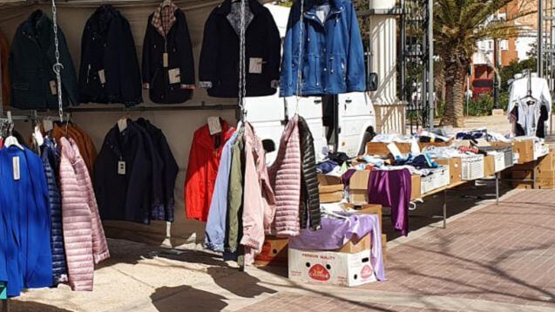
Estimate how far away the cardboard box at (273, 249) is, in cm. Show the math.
Endpoints: (253, 257), (286, 257)
Real span ~ 29.6 cm
Span in the image = 286 - 253 = 33 px
Focal length ~ 820 px
Depth = focal length * real span / span in the image = 820 * 29.6 / 33 = 735.5 cm
